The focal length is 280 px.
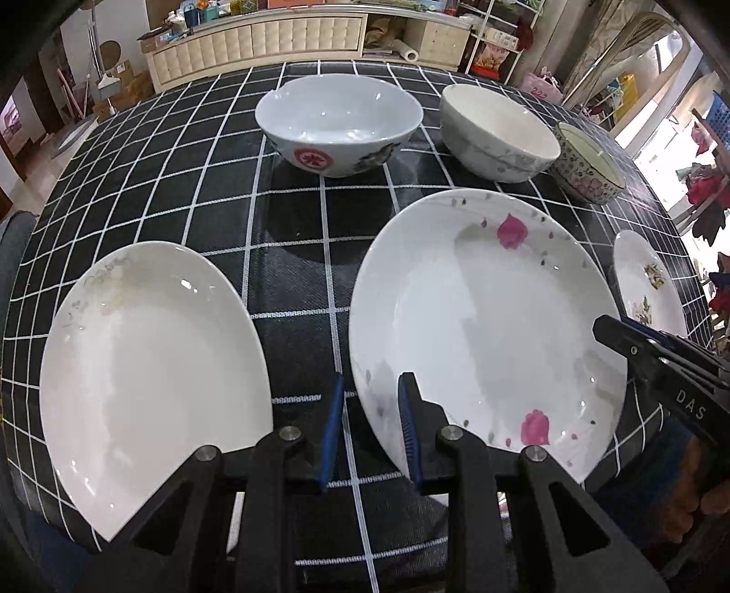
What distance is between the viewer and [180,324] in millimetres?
129

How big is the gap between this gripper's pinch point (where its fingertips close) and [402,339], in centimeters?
2.5

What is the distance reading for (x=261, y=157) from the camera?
0.196 metres

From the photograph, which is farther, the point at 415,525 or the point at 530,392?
the point at 530,392

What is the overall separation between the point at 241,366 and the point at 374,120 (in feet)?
0.656

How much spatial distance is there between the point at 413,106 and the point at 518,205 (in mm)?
104

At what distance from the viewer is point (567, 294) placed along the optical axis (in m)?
0.162

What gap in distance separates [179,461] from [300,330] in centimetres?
10.3

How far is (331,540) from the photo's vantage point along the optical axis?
105 mm

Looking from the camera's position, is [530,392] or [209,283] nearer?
[209,283]

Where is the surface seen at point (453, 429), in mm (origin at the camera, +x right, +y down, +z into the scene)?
(25, 37, 76)

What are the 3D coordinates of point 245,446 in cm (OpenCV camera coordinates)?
(-5.7, 6.5, 10.8)

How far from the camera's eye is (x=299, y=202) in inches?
7.11

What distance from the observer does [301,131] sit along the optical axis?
17.9 cm

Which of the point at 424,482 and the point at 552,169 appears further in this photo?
the point at 552,169

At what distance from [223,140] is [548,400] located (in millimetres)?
333

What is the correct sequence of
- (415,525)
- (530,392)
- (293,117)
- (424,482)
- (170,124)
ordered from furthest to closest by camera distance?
(170,124) → (293,117) → (530,392) → (415,525) → (424,482)

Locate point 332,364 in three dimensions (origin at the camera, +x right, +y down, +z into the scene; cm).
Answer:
(-1.9, 3.1, 14.3)

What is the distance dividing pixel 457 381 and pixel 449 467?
0.261 ft

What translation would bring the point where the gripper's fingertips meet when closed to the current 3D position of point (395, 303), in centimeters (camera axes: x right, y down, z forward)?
(1.3, -3.6, 0.8)

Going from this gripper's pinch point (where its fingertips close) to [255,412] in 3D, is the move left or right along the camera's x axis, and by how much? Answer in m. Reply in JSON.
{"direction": "left", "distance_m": 0.049}

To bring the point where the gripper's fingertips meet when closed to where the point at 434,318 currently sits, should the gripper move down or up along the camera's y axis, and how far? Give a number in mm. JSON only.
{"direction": "up", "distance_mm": 28}

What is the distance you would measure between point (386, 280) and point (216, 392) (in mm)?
103

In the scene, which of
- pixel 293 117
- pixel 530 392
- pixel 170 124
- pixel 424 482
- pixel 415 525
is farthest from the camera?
pixel 170 124

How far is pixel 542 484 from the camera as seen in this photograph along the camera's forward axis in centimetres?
5.1

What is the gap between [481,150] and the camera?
172 millimetres

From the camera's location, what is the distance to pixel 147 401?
114 millimetres
